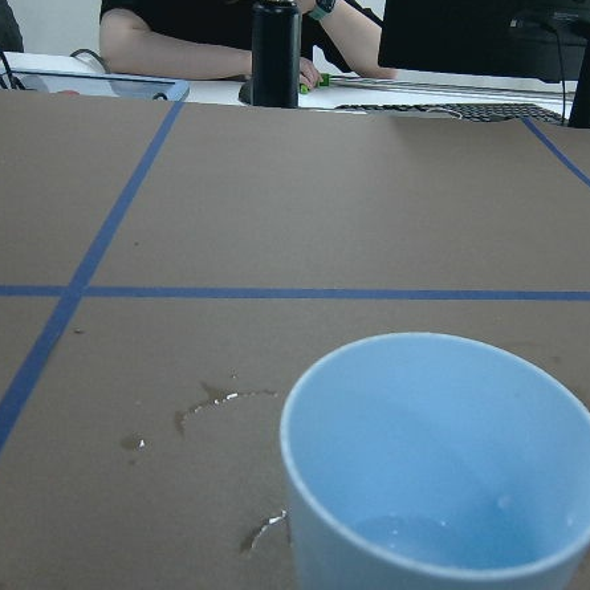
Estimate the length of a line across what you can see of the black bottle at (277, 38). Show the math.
Physical span: about 6.6 cm
Edges: (252, 37), (298, 39)
Span in the image = sqrt((298 - 252)^2 + (39 - 37)^2) = 46 px
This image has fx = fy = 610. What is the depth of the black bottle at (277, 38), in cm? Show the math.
Depth = focal length * physical span / span in the image = 610 * 6.6 / 46 = 87.5 cm
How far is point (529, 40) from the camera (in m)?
0.84
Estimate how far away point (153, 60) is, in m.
1.14
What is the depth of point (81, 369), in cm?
27.3
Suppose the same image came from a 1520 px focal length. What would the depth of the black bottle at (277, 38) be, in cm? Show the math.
Depth = focal length * physical span / span in the image = 1520 * 6.6 / 46 = 218.1 cm
